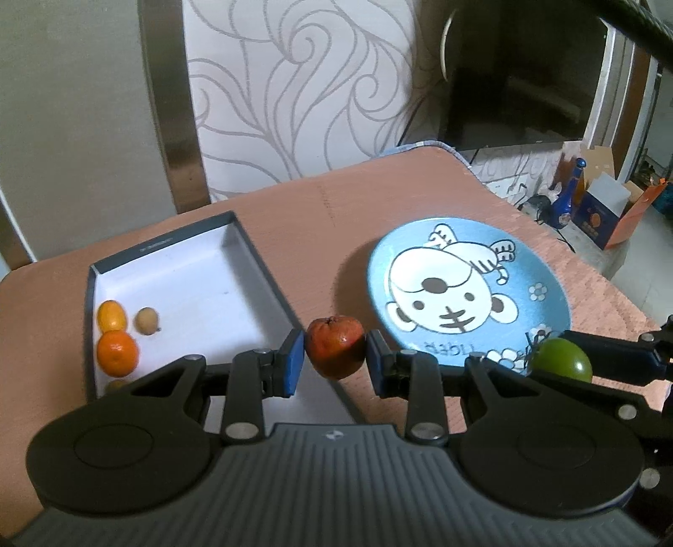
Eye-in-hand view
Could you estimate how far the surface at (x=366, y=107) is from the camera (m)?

The surface at (x=366, y=107) sits about 0.548 m away.

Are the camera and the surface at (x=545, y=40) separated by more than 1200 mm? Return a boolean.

False

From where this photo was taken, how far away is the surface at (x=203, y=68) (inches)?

Approximately 14.5 in.

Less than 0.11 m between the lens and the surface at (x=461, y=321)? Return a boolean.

False

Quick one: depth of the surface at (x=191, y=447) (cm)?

I'd say 5.2 cm.

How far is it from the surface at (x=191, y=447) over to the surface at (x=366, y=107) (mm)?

Roughly 606 mm.

